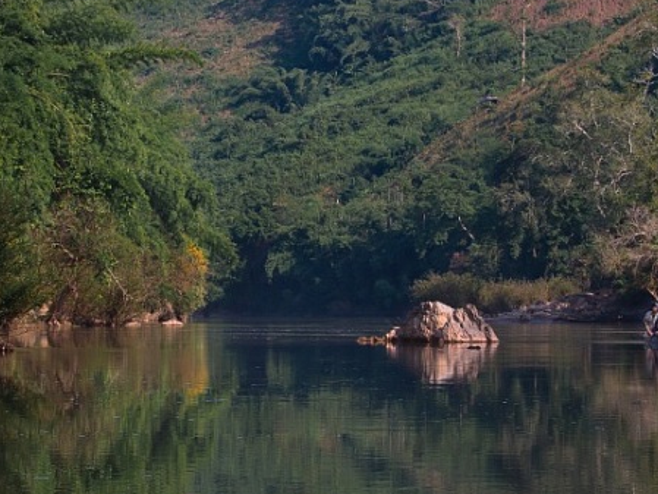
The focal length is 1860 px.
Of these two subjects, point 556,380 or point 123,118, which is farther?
point 123,118

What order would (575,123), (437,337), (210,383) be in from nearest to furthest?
(210,383)
(437,337)
(575,123)

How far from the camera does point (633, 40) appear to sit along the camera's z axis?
2923 inches

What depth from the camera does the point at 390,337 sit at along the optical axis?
31.7 meters

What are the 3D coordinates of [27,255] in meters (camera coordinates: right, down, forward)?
(-3.83, 0.11, 23.42)

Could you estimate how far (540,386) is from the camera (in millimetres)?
19281

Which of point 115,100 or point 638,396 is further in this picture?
point 115,100

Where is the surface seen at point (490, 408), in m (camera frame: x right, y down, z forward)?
(1.36, 1.36, 15.86)

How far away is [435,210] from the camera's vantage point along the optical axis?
72.1m

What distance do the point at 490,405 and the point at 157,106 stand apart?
40043mm

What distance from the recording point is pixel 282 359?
26046mm

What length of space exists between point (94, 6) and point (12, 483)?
1263 inches

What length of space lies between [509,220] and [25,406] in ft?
169

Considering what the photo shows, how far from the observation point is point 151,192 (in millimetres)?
43497

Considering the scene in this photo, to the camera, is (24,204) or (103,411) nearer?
(103,411)

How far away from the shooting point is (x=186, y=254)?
47910 millimetres

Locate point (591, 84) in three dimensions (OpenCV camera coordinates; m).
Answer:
(9.41, -5.86, 67.48)

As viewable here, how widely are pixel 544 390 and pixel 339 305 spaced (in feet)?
192

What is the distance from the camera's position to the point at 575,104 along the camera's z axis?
64.0 metres

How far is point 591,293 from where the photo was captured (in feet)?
184

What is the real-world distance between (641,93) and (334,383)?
4455 centimetres

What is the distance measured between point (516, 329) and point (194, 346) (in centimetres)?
1497

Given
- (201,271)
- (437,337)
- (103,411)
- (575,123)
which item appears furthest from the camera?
(575,123)
